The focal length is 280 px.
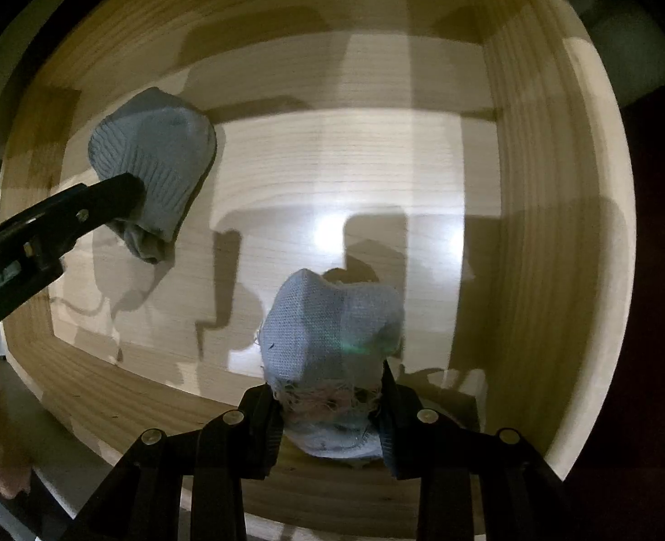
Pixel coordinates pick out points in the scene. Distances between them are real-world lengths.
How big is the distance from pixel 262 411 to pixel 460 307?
87mm

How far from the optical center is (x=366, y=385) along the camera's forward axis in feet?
0.277

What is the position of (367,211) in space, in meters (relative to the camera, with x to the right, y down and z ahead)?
(0.014, -0.024, 0.110)

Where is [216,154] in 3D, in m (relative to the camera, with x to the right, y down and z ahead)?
(-0.055, -0.056, 0.118)

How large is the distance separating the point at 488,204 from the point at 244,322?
0.121 metres

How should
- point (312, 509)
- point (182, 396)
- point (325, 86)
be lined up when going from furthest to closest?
1. point (182, 396)
2. point (325, 86)
3. point (312, 509)

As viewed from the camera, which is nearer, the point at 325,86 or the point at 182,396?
the point at 325,86

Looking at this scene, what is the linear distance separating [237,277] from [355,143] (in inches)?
3.08

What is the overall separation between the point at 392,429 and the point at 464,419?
69 mm

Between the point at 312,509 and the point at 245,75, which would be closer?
the point at 312,509

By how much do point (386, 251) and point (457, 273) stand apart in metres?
0.031

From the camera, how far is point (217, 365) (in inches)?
5.18

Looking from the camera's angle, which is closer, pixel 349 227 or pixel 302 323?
pixel 302 323

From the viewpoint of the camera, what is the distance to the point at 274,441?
0.255 ft

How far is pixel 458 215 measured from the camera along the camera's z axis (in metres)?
0.105

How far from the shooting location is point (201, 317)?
129 mm

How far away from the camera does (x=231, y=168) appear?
0.116m

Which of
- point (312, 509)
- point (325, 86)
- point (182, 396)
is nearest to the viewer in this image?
point (312, 509)

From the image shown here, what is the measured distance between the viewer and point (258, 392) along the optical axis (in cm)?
9.0

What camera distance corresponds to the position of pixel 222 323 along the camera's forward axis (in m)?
0.127

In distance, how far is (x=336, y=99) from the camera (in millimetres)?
106

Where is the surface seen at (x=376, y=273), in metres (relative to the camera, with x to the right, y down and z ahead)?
(0.018, 0.001, 0.113)

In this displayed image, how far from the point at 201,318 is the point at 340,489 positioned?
4.15 inches
